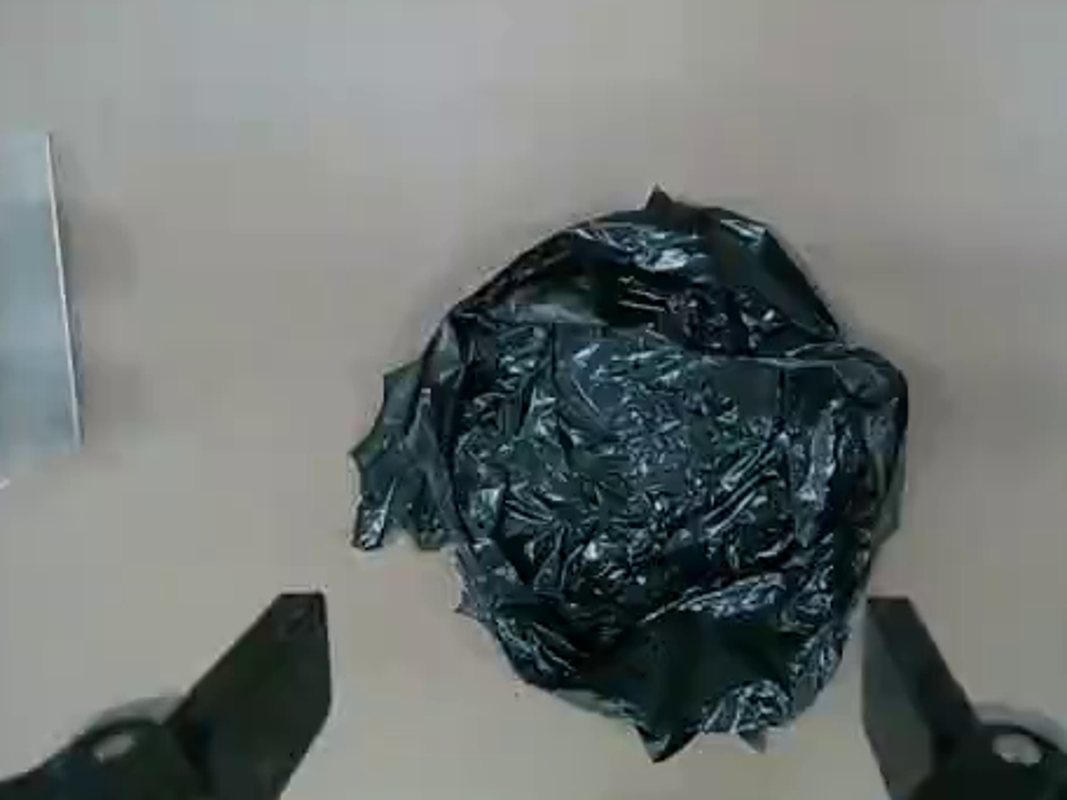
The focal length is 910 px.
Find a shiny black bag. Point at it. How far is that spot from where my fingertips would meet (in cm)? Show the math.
Where the fingertips would meet: pixel (601, 611), depth ≈ 15.6 cm
Shiny black bag: pixel (642, 433), depth ≈ 64.7 cm
Forward = object depth − fingertip depth = 64.7 − 15.6 = 49.1 cm
Right of the fingertips ≈ 0.3 cm
Down from the fingertips ≈ 3.2 cm
Distance = √(forward² + right² + down²) = √(49.1² + 0.3² + 3.2²) = 49.2 cm
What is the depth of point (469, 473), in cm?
64.9
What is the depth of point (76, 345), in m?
0.652
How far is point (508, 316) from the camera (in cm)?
57.1
